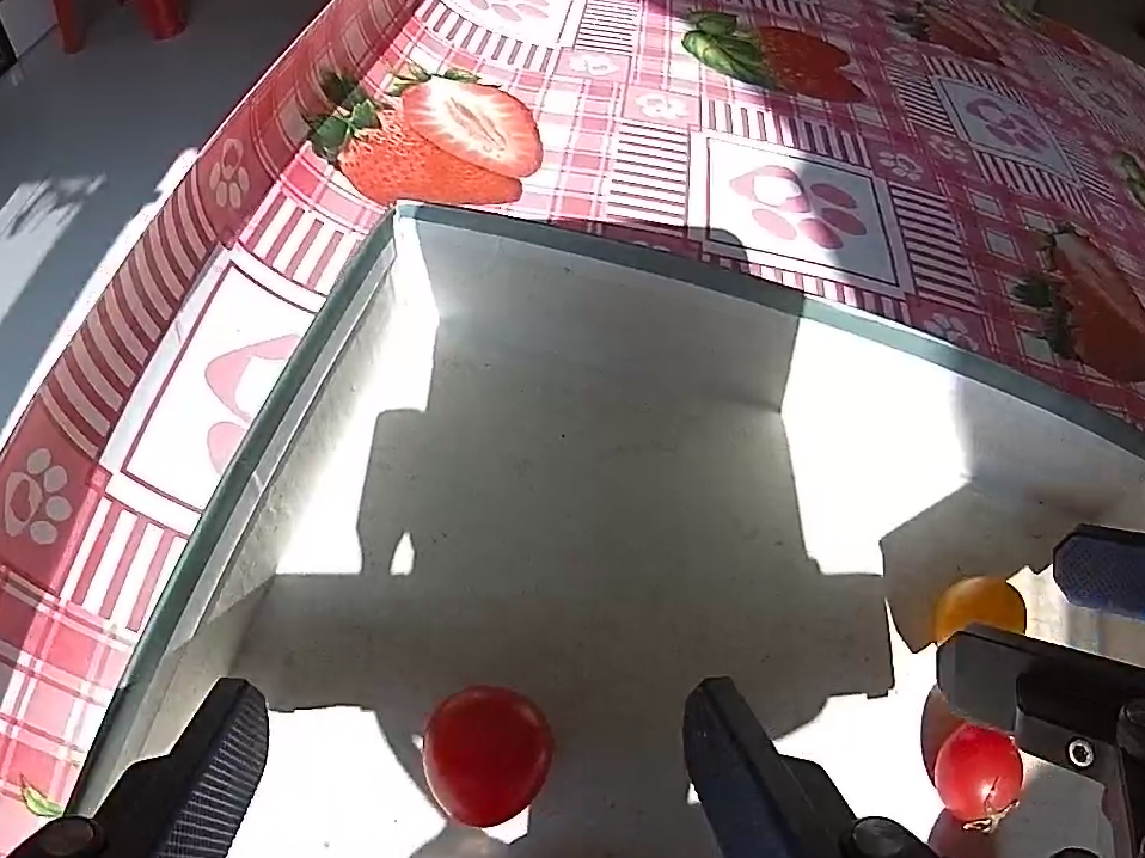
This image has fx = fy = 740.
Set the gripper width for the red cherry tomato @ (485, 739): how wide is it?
2.1 cm
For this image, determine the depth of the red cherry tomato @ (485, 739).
11.4 cm
